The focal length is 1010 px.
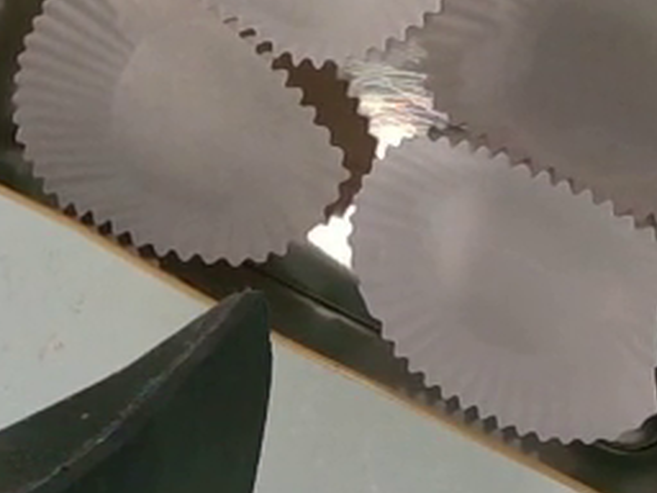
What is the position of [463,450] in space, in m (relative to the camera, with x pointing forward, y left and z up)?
(0.268, -0.036, -0.054)

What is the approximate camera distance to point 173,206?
251mm

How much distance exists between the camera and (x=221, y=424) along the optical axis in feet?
0.405

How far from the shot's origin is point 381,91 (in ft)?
0.793

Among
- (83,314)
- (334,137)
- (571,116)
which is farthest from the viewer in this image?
(83,314)

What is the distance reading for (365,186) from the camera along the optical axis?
9.65 inches

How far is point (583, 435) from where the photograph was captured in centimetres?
22.8

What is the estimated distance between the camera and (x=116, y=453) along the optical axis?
0.091 m

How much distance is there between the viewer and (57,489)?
0.082 meters

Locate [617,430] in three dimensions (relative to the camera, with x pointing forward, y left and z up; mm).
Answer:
(227, -67, -42)

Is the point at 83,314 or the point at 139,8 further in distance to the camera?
the point at 83,314

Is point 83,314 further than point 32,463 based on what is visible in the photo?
Yes

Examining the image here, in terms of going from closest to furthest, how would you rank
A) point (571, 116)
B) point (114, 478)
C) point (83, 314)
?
point (114, 478), point (571, 116), point (83, 314)

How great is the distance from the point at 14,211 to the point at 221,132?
3.06 inches

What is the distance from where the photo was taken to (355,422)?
275 mm

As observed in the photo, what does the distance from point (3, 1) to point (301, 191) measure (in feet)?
0.269

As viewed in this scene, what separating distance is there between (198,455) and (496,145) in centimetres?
13.6

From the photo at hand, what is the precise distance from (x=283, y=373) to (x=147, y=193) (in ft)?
0.205

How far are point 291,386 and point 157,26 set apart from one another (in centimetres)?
10.1

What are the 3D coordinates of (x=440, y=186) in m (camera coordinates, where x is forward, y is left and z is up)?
(0.239, -0.027, 0.014)

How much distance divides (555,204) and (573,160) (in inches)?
0.43

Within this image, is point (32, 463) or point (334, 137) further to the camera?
point (334, 137)

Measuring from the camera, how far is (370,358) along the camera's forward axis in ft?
0.799
